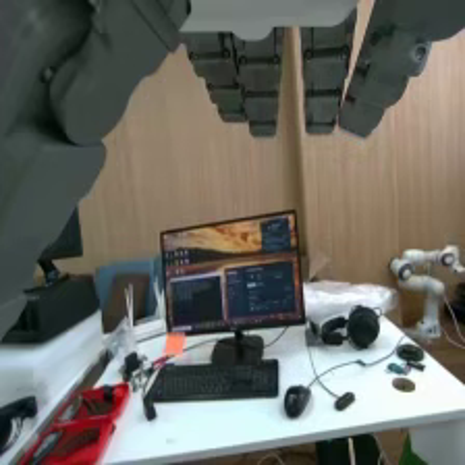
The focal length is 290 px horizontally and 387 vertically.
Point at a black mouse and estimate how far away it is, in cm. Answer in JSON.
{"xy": [295, 399], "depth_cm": 77.3}
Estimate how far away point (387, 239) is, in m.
2.464
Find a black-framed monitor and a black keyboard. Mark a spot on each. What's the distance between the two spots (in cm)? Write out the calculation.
Black-framed monitor: at (241, 275), depth ≈ 105.8 cm
Black keyboard: at (173, 383), depth ≈ 95.5 cm
Difference across the image ≈ 35.2 cm
Depth difference = 105.8 - 95.5 = 10.3 cm
Distance = √(difference across the image² + depth difference²) = √(35.2² + 10.3²) = 36.7 cm
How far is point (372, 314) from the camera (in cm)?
99.2
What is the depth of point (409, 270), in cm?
228.4
